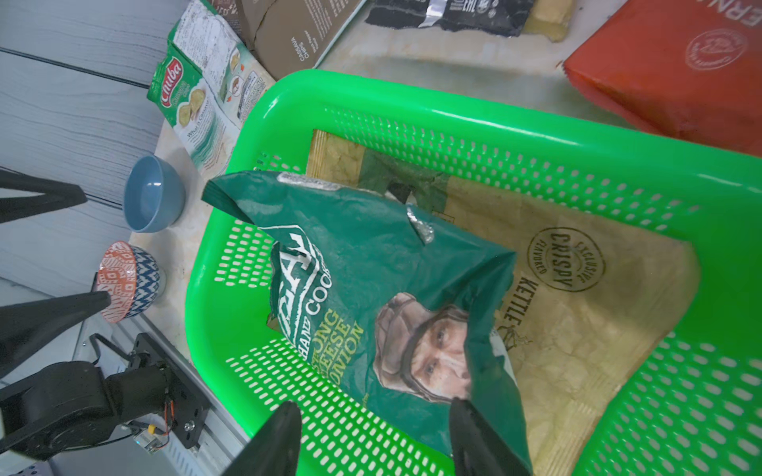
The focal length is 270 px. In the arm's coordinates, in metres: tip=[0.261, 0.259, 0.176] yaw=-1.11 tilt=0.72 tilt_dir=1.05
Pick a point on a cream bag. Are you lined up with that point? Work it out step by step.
Cream bag: at (577, 329)
Where the gripper would land if lowered vertically: (431, 358)
Gap right in the image ~ 0.084 m
Gap up in the image ~ 0.013 m
Image right, in the arm's axes = (cos(yaw), sin(yaw)) = (cos(-1.11), sin(-1.11)) = (0.445, -0.896)
Image up, in the arm's axes = (-sin(yaw), cos(yaw)) = (0.896, 0.445)
Move = gap right * image right + gap up * image up = 0.084 * (0.445, -0.896) + 0.013 * (0.896, 0.445) = (0.049, -0.069) m
Goal = tip + move = (0.261, 0.259) + (0.049, -0.069) = (0.310, 0.190) m
Length of the move = sqrt(0.049**2 + (-0.069)**2) = 0.085 m
Lined up (within 0.02 m)? 0.085 >= 0.02, so no
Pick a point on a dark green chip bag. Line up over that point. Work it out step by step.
Dark green chip bag: at (371, 288)
Where the gripper would land if lowered vertically: (431, 358)
Gap right in the image ~ -0.038 m
Gap up in the image ~ 0.038 m
Image right, in the arm's axes = (cos(yaw), sin(yaw)) = (cos(-1.11), sin(-1.11)) = (0.445, -0.896)
Image up, in the arm's axes = (-sin(yaw), cos(yaw)) = (0.896, 0.445)
Move = gap right * image right + gap up * image up = -0.038 * (0.445, -0.896) + 0.038 * (0.896, 0.445) = (0.017, 0.051) m
Goal = tip + move = (0.261, 0.259) + (0.017, 0.051) = (0.278, 0.310) m
Length of the move = sqrt(0.017**2 + 0.051**2) = 0.054 m
Lined up before the move (within 0.02 m)? 0.054 >= 0.02, so no
